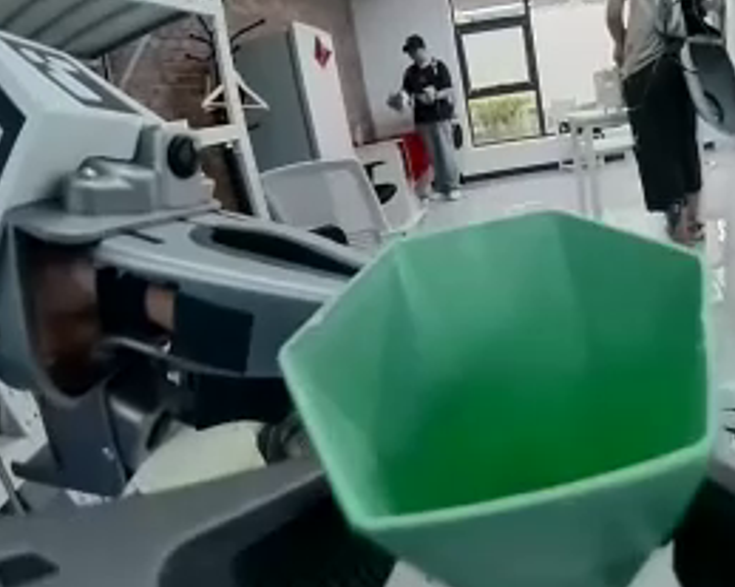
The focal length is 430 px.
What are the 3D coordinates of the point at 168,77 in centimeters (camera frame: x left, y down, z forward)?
(102.9, -100.1, 201.5)

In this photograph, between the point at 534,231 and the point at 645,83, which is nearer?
the point at 534,231

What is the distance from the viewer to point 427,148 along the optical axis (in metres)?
3.949

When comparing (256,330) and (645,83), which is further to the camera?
(645,83)

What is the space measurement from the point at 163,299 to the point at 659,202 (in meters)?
2.048

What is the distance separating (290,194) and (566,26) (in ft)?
13.557

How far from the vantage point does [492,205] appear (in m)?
3.579

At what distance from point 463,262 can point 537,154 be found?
492.3 cm

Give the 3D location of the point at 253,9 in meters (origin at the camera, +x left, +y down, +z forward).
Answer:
(0.901, -1.890, 2.717)

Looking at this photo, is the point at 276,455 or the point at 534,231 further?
the point at 276,455

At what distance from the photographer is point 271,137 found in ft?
7.285

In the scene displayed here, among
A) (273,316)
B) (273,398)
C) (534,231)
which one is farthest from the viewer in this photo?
(273,398)

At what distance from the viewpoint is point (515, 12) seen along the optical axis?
155.33 inches

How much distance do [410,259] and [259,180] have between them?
1556 mm

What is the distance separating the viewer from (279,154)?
224.8 centimetres

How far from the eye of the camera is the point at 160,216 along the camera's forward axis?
0.161 m

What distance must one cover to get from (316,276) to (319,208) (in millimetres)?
1508

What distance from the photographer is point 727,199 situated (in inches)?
87.84

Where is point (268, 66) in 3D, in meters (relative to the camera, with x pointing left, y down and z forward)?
(0.556, -1.112, 2.080)

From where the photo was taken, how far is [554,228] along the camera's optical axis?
84mm

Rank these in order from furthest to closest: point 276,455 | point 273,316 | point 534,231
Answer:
point 276,455 > point 273,316 > point 534,231

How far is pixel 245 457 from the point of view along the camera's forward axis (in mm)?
1033

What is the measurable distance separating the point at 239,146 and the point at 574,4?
4.295m
